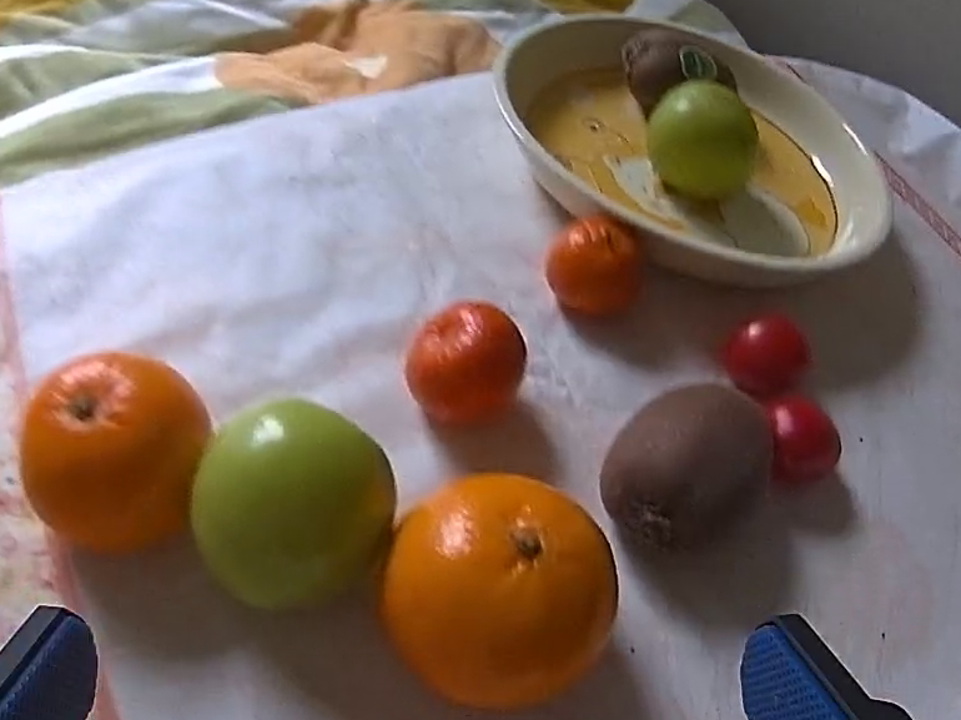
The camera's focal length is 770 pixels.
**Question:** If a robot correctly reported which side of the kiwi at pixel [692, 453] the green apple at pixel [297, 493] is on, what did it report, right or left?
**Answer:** Left

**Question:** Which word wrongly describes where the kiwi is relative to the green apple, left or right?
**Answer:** Left

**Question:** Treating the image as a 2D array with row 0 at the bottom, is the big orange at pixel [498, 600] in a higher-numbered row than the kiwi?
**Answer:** No

